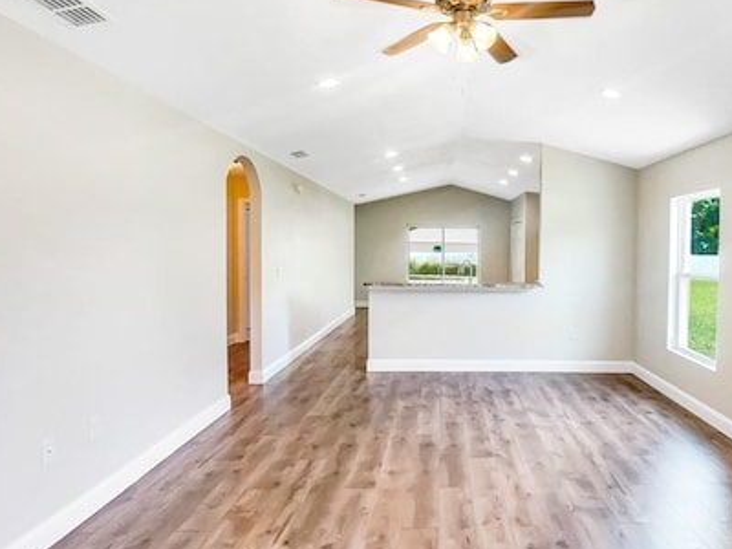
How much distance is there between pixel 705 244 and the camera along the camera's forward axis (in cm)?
451

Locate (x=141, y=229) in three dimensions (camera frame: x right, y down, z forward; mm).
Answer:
(-1273, -251, 3367)

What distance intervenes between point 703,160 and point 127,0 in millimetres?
4100

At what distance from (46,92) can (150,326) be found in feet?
4.65

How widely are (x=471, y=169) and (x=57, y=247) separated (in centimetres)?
673

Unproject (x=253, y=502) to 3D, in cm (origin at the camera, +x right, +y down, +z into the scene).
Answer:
(-59, 122, 300)

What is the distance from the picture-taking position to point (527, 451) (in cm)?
363

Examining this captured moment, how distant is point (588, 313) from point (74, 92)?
5.06m

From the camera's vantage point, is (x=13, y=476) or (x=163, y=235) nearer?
(x=13, y=476)

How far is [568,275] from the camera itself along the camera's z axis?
586 cm

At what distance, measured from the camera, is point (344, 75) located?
370 centimetres

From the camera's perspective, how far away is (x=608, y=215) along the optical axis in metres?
5.78

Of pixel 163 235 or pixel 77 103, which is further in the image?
pixel 163 235

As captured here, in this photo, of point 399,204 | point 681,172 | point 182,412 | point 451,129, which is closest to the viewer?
point 182,412

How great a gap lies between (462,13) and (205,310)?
113 inches

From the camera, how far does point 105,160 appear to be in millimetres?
3030

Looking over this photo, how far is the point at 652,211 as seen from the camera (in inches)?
210

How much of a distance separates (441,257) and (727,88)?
28.6 feet

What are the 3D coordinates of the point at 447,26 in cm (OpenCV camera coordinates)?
(36, -105, 239)

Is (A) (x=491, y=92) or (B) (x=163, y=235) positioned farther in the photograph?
(A) (x=491, y=92)

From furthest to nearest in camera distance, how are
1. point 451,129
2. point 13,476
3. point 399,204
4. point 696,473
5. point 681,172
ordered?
1. point 399,204
2. point 451,129
3. point 681,172
4. point 696,473
5. point 13,476

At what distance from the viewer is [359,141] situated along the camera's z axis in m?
5.71

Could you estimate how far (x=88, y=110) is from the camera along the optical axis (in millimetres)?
2898
